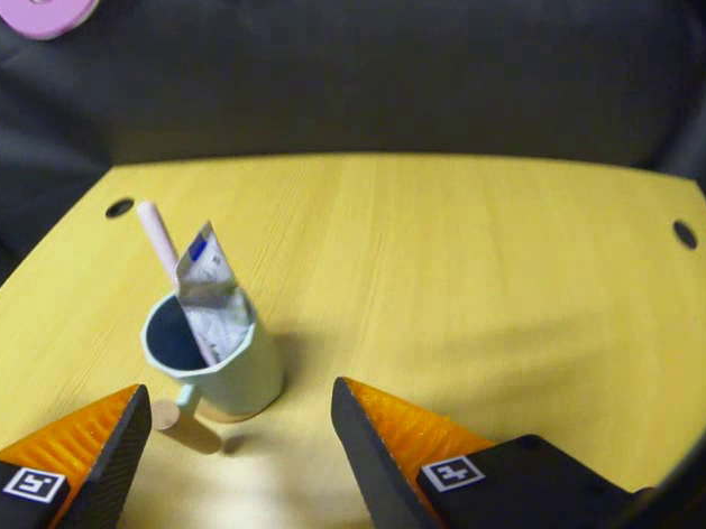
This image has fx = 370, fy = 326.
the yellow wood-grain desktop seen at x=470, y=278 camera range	331 millimetres
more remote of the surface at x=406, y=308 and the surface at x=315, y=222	The surface at x=315, y=222
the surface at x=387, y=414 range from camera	121 millimetres
